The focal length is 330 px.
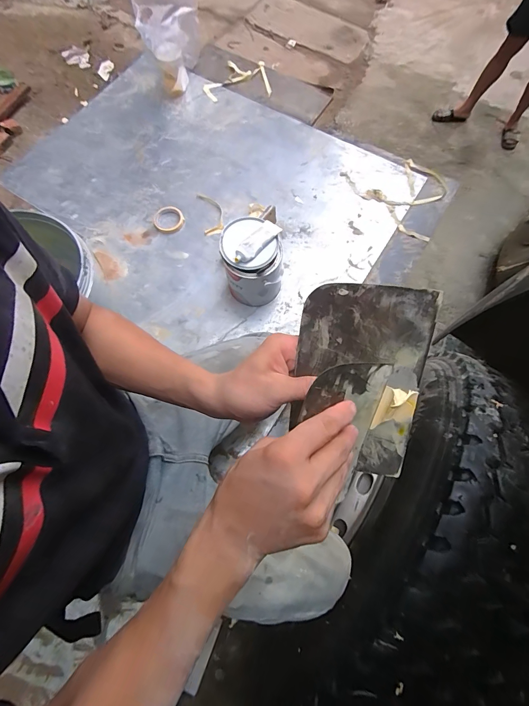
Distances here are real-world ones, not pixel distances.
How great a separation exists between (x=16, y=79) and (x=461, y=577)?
120.47 inches

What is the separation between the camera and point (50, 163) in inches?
44.25

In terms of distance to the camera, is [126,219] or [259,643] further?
[259,643]

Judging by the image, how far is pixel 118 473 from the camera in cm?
40.2

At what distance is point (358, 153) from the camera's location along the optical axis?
3.688 ft

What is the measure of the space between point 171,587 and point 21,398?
18.1 cm

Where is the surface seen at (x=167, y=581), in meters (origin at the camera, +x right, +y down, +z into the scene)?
(-0.075, 0.177, 0.257)

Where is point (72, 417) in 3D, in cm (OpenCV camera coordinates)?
(-17.8, 6.0, 30.8)

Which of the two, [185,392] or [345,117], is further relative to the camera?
[345,117]

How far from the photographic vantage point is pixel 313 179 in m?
1.090

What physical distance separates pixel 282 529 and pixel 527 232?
6.513 ft

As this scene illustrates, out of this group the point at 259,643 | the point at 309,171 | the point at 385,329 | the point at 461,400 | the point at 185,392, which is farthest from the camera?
the point at 259,643

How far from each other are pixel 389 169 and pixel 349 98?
150.9 cm

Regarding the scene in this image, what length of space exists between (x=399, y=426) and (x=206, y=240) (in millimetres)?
875

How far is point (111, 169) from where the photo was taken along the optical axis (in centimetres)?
109.9

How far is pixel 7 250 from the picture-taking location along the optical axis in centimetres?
25.2

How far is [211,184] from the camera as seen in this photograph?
3.561 ft

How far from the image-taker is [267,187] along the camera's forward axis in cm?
109.0

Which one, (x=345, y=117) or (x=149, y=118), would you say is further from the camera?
(x=345, y=117)

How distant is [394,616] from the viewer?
52.3 cm

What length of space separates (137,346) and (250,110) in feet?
3.780

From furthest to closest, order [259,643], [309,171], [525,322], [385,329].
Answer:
1. [259,643]
2. [309,171]
3. [525,322]
4. [385,329]

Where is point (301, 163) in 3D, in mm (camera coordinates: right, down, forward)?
(125, -632, 1106)
